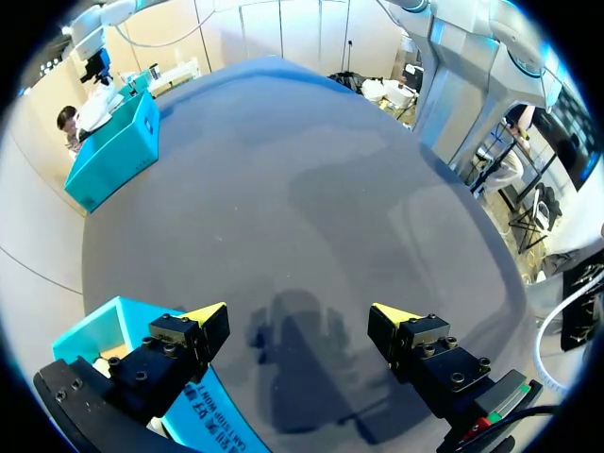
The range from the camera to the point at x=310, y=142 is 408 mm.
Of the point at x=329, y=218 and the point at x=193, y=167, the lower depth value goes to the point at x=329, y=218.
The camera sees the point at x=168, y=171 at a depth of 388 mm.
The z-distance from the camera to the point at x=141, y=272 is 281 mm.
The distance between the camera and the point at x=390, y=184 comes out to 356 mm.
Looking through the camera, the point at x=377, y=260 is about 290 mm away.
